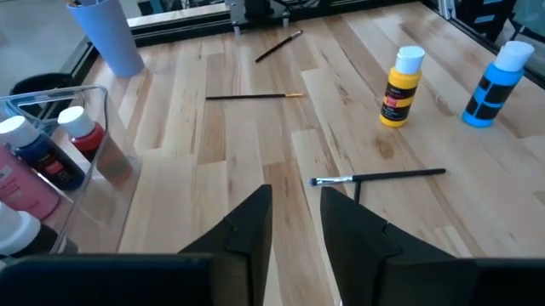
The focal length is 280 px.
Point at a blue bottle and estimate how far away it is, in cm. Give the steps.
Position in the image: (493, 81)
Edge pixels: (483, 74), (511, 92)
Size in pixels = √((511 - 483)² + (92 - 74)²) = 33 px
Physical size ≈ 3.5 cm
Depth = focal length · physical size / size in pixels = 280 · 3.5 / 33 = 29.7 cm
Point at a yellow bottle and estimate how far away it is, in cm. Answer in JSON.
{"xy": [400, 85], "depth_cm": 31.6}
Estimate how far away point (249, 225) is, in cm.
7.1
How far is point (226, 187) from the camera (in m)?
0.325
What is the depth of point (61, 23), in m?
3.116
